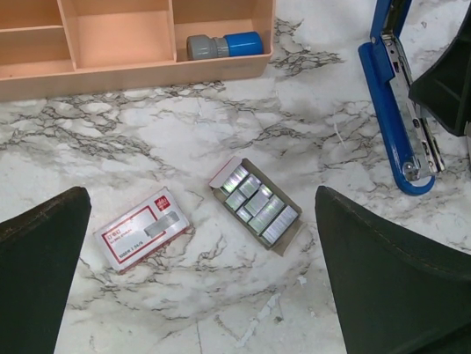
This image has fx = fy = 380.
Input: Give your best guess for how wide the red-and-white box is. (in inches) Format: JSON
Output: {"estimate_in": 1.4}
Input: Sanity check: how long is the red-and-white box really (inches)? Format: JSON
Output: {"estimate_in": 2.6}
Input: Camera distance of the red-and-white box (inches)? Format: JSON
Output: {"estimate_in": 11.8}
